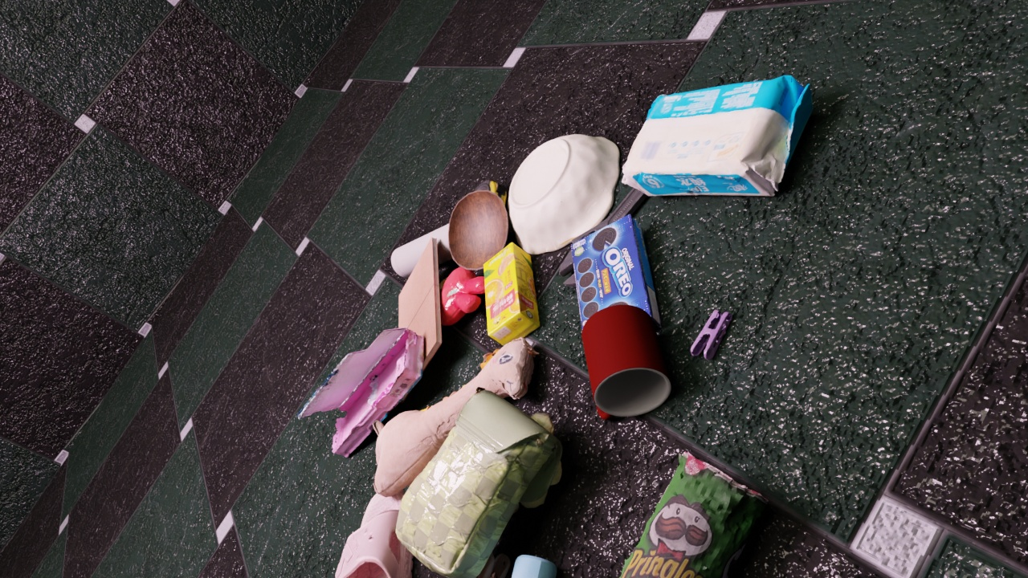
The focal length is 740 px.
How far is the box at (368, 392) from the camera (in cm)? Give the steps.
Opposite edges: (424, 343), (332, 443)
Physical size ≈ 19.1 cm
Apparent size = √((424 - 332)² + (443 - 343)²) = 136 px
Depth = focal length × physical size / apparent size = 740 × 19.1 / 136 = 103.9 cm
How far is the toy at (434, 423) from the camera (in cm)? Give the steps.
Opposite edges: (373, 479), (534, 352)
Physical size ≈ 25.6 cm
Apparent size = √((534 - 373)² + (479 - 352)²) = 205 px
Depth = focal length × physical size / apparent size = 740 × 25.6 / 205 = 92.4 cm
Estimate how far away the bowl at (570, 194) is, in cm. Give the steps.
Opposite edges: (561, 136), (560, 249)
Physical size ≈ 15.3 cm
Apparent size = √((561 - 560)² + (249 - 136)²) = 113 px
Depth = focal length × physical size / apparent size = 740 × 15.3 / 113 = 100.2 cm
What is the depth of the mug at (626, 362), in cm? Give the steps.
Opposite edges: (609, 306), (638, 415)
Physical size ≈ 11.1 cm
Apparent size = √((638 - 609)² + (415 - 306)²) = 113 px
Depth = focal length × physical size / apparent size = 740 × 11.1 / 113 = 72.7 cm
